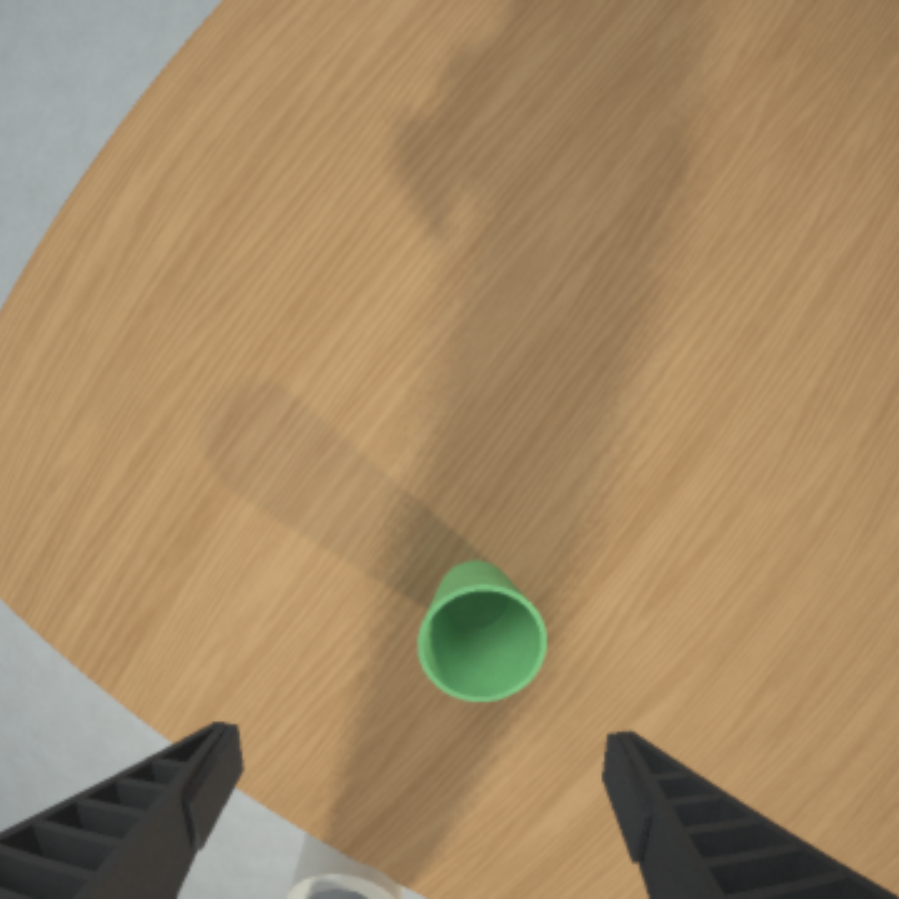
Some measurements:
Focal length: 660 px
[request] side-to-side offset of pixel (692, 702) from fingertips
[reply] right: 17.3 centimetres
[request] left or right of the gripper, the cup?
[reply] right
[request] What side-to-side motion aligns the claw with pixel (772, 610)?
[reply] right: 22.6 centimetres
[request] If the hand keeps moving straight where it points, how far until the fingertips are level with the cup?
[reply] 27.2 centimetres
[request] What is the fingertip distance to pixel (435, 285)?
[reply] 30.8 centimetres
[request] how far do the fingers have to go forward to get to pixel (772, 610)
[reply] 28.8 centimetres
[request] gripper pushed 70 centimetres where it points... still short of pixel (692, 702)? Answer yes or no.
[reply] no
